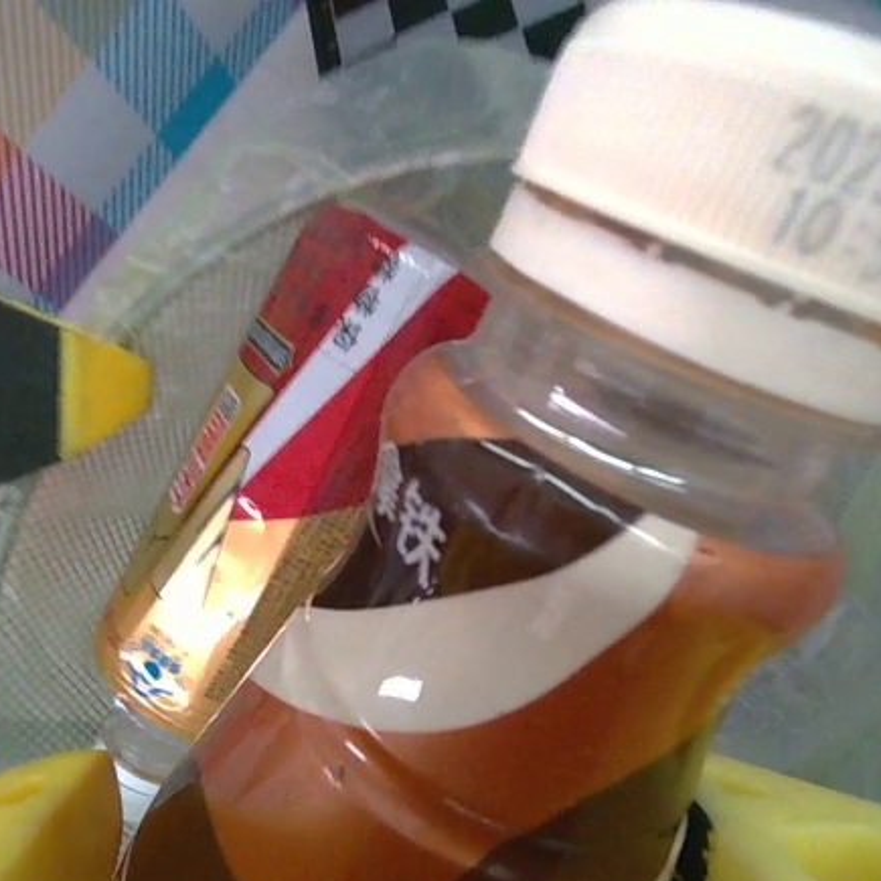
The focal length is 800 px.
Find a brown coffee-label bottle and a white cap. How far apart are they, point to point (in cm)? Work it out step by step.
Brown coffee-label bottle: at (444, 780), depth ≈ 6.4 cm
White cap: at (837, 167), depth ≈ 5.0 cm
Offset in the image plane ≈ 5.0 cm
Depth offset = 6.4 - 5.0 = 1.4 cm
Straight-line distance = sqrt(offset in the image plane^2 + depth offset^2) = sqrt(5.0^2 + 1.4^2) = 5.2 cm
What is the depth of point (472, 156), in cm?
20.9
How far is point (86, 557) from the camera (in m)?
0.25
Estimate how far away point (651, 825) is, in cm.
6.6
